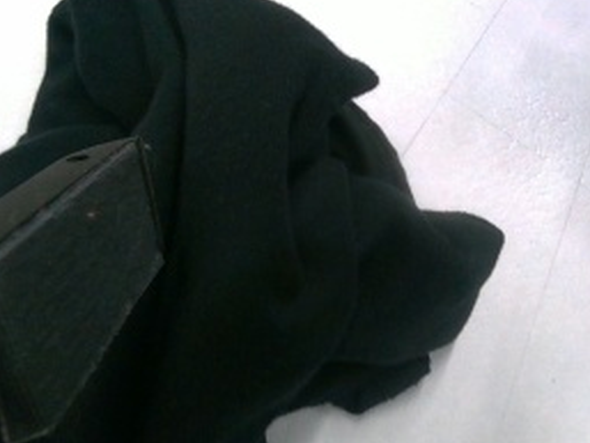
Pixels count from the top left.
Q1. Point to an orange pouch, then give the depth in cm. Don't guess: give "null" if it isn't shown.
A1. null

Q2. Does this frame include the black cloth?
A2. yes

